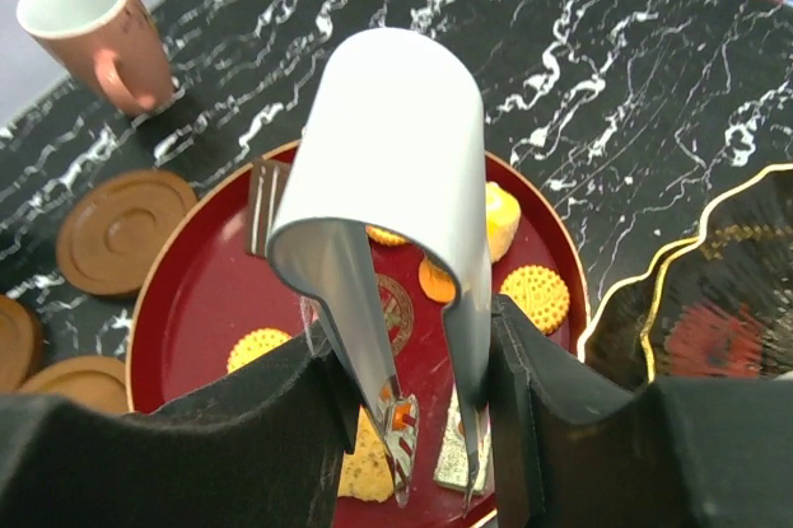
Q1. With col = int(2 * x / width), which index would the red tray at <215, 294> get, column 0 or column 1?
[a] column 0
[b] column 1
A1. [a] column 0

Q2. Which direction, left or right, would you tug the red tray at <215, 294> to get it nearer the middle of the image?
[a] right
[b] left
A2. [a] right

